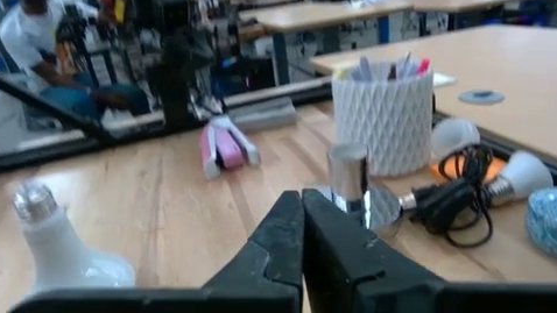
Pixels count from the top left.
(1) Tell me how far into the scene the surface at x=380, y=211 sits, measured from the camera.
Solution: About 0.392 m
(2) Find the distance between the surface at x=460, y=173 and the surface at x=202, y=239.
Solution: About 0.280 m
(3) The surface at x=372, y=164 and the surface at x=414, y=203: which of them is farther from the lens?
Solution: The surface at x=372, y=164
(4) Work out how far the surface at x=44, y=142 is from the camera's viewpoint.
Solution: About 0.746 m
(5) At what distance from the camera does the surface at x=202, y=239 appear?
Solution: About 0.404 m
